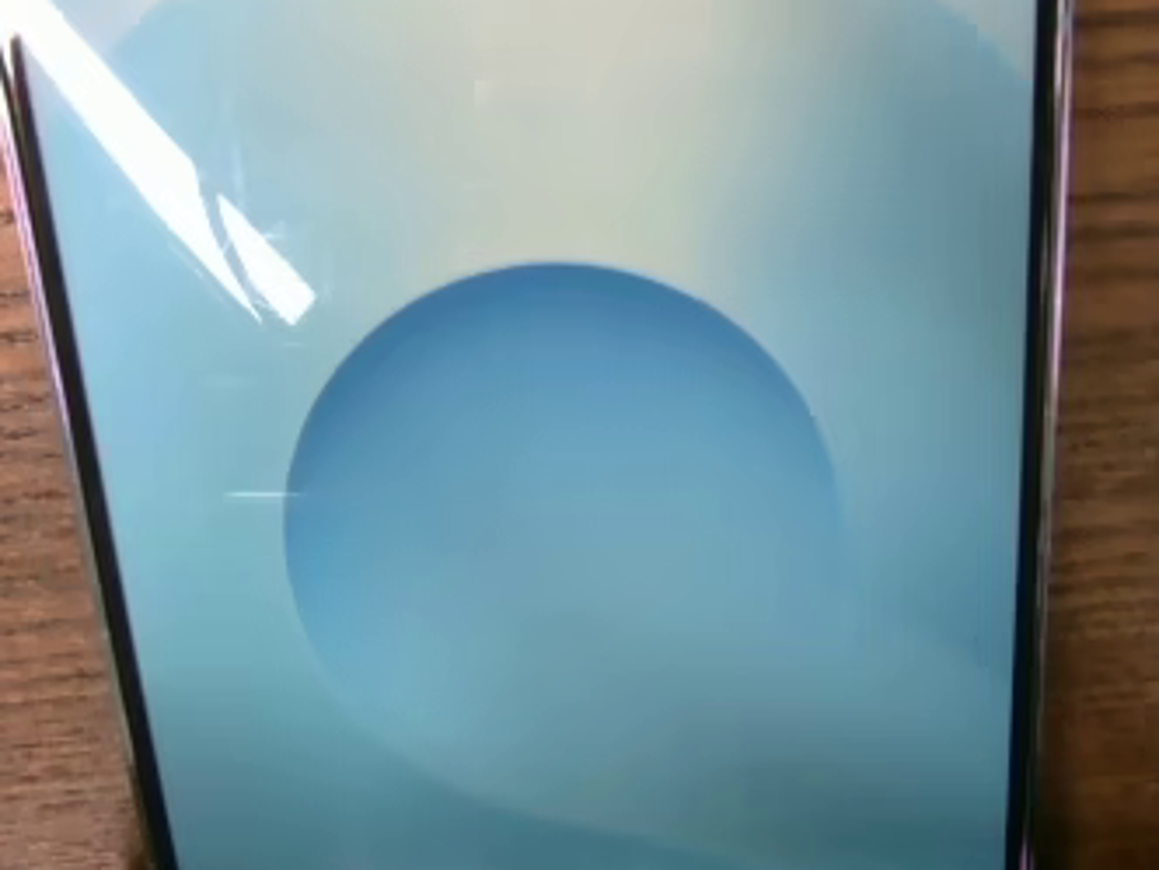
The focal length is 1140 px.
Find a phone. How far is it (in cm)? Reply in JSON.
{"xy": [539, 214], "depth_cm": 8.0}
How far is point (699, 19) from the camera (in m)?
0.077
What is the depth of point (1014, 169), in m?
0.081
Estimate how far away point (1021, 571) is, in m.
0.090
